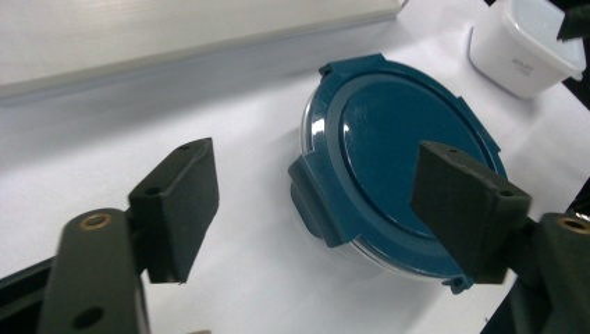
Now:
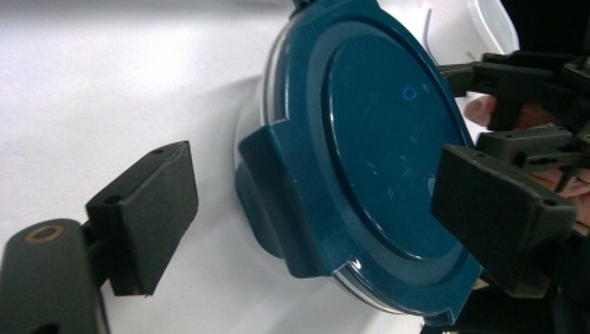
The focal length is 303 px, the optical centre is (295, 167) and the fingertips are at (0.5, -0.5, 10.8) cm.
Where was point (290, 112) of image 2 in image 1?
[315, 145]
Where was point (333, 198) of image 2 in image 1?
[350, 194]
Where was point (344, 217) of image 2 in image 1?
[359, 208]
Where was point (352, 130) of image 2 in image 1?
[365, 150]
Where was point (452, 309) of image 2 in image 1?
[466, 277]
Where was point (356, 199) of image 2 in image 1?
[368, 197]
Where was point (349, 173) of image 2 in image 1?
[361, 180]
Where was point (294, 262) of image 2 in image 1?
[328, 239]
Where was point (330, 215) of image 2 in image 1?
[347, 206]
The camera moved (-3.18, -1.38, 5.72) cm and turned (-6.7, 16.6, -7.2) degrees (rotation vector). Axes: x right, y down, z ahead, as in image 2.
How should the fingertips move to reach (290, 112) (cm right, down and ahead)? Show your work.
Match in image 1: (315, 145)
Lens distortion: small
With the camera's turn undone = (315, 145) rotated by (6.7, -16.6, 7.2) degrees = (231, 105)
Parallax in x = 231 - 290 = -59 px
Pixels from centre = 231 - 295 = -64 px
Depth = (focal length * move right - pixels from centre * move ahead) / parallax = (303 * (-3.18) - (-64) * 5.72) / (-59) = (-963.54 - (-366.08)) / (-59) = -597.46 / (-59) = 10.1 cm
Right of the camera = (x - centre x) * depth / focal length = (290 - 295) * 10.1 / 303 = -0.2 cm
Down from the camera = (y - centre y) * depth / focal length = (112 - 167) * 10.1 / 303 = -1.8 cm
Offset = (right, down, depth) - fingertips = (-0.2, -1.8, 10.1) - (0.5, -0.5, 10.8) = (-0.7, -1.3, -0.7) cm
Between the fingers? maybe
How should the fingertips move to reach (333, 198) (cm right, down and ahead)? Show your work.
Match in image 1: (350, 194)
Lens distortion: small
With the camera's turn undone = (350, 194) rotated by (6.7, -16.6, 7.2) degrees = (260, 159)
Parallax in x = 260 - 333 = -73 px
Pixels from centre = 260 - 295 = -35 px
Depth = (focal length * move right - pixels from centre * move ahead) / parallax = (303 * (-3.18) - (-35) * 5.72) / (-73) = (-963.54 - (-200.2)) / (-73) = -763.34 / (-73) = 10.5 cm
Right of the camera = (x - centre x) * depth / focal length = (333 - 295) * 10.5 / 303 = 1.3 cm
Down from the camera = (y - centre y) * depth / focal length = (198 - 167) * 10.5 / 303 = 1.1 cm
Offset = (right, down, depth) - fingertips = (1.3, 1.1, 10.5) - (0.5, -0.5, 10.8) = (0.8, 1.6, -0.3) cm
Between the fingers? maybe
